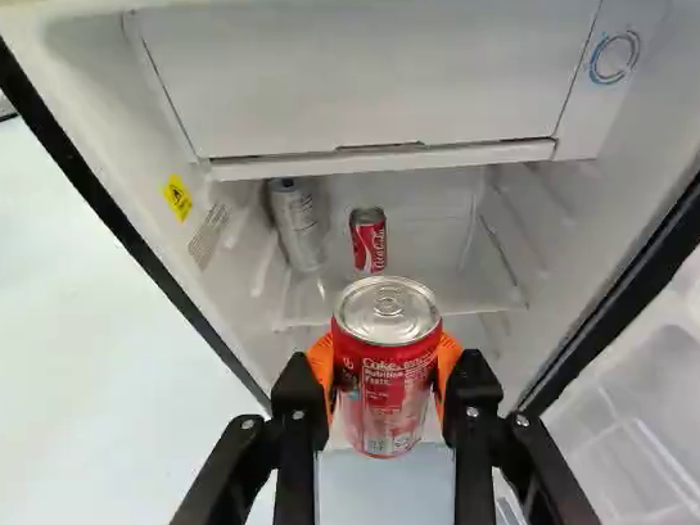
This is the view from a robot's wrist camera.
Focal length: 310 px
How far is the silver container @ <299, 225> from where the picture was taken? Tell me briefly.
About 49.0 cm.

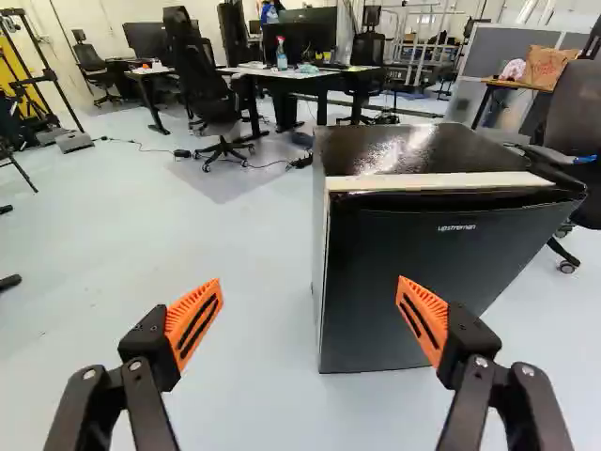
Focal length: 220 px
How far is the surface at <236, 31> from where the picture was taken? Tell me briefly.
About 365.7 cm.

